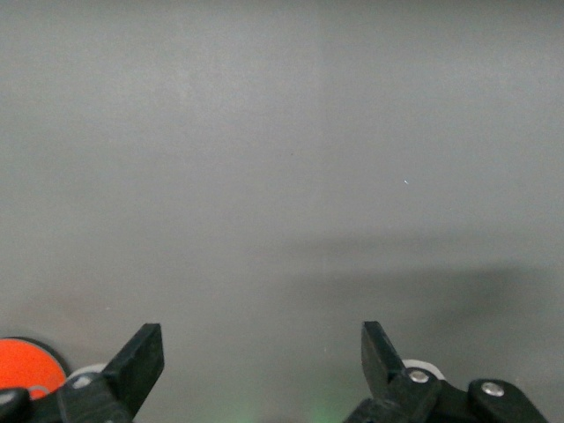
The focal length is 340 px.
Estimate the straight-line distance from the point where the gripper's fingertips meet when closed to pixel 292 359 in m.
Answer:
0.49

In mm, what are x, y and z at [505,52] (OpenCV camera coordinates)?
(341, -252, 523)

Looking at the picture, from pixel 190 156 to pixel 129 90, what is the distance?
5.30 inches

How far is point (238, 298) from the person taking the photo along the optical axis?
0.58 metres

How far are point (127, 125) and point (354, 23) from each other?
0.38 metres

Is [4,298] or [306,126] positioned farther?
[4,298]

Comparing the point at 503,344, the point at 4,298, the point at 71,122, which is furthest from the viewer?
the point at 503,344

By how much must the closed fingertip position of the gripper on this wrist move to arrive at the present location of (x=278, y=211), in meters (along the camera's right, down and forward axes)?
(0.001, -0.068, 0.395)

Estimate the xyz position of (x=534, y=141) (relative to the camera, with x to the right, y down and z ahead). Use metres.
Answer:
(0.405, -0.120, 0.549)

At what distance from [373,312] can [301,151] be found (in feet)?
1.00

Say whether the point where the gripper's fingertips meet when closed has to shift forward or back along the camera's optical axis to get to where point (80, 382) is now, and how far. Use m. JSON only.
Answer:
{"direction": "back", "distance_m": 0.059}

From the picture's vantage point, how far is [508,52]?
1.714 feet

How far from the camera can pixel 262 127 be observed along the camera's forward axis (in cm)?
53.4

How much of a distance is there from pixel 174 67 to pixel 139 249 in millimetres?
296

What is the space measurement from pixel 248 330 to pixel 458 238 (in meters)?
0.39

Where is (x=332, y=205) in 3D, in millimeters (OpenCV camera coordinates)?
(78, -16, 559)

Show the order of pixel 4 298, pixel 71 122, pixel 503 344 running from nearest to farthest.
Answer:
pixel 71 122 < pixel 4 298 < pixel 503 344

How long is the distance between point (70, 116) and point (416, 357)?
0.71 metres

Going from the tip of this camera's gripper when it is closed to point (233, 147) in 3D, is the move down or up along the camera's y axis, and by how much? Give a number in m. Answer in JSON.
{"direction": "up", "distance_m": 0.169}

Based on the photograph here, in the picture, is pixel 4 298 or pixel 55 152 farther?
pixel 4 298

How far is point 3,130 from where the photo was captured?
52.6 cm

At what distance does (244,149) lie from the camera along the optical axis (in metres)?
0.54

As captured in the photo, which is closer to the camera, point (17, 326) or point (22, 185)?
point (22, 185)

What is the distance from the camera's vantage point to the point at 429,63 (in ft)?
1.71

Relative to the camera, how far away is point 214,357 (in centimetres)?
60.5

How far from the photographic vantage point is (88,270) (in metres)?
0.57

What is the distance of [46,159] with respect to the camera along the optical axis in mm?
535
